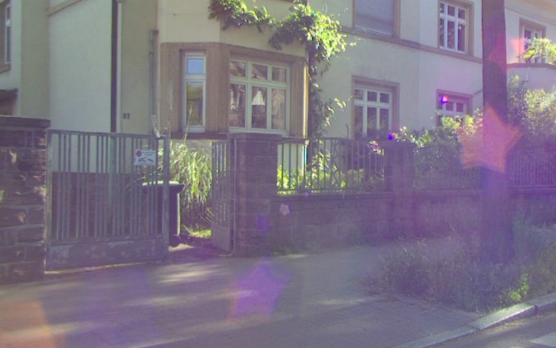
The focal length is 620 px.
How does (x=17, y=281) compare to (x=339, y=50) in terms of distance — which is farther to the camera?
(x=339, y=50)

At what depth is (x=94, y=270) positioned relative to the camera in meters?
7.95

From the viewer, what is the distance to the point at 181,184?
10642 millimetres

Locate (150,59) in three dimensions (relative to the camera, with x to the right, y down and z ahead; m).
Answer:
(-2.76, -2.41, 13.83)

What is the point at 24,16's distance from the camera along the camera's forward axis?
16.4m

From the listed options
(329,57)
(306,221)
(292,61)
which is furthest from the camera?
(329,57)

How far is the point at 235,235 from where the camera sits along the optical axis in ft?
30.9

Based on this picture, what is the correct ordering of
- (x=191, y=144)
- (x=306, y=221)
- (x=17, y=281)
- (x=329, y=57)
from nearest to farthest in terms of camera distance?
(x=17, y=281) → (x=306, y=221) → (x=191, y=144) → (x=329, y=57)

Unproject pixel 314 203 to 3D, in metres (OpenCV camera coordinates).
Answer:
(0.60, 0.46, 10.08)

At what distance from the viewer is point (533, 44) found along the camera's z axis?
894 inches

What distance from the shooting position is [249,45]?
548 inches

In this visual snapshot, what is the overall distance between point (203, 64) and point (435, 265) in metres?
7.60

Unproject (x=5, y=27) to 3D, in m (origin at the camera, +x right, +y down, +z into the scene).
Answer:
(-7.56, -3.96, 18.01)

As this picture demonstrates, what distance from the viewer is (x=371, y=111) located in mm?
20987

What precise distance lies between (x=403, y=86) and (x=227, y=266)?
1239cm

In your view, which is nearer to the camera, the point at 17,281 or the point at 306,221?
the point at 17,281

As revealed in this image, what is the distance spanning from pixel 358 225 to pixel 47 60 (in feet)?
33.5

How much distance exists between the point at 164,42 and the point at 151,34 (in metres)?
0.39

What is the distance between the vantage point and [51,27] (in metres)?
16.6

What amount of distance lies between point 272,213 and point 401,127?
9.51 meters

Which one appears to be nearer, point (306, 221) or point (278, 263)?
point (278, 263)

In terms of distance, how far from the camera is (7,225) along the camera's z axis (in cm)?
724

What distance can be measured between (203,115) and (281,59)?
2.45 m
